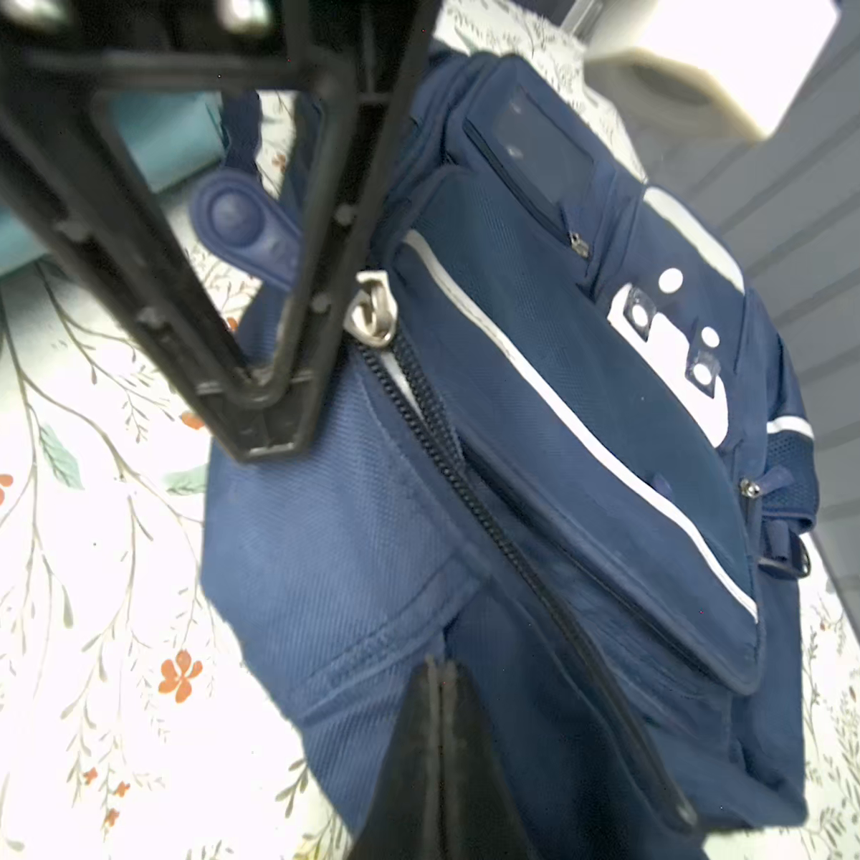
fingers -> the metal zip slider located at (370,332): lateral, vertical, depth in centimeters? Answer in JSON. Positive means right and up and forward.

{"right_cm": -1, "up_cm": 6, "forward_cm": 4}

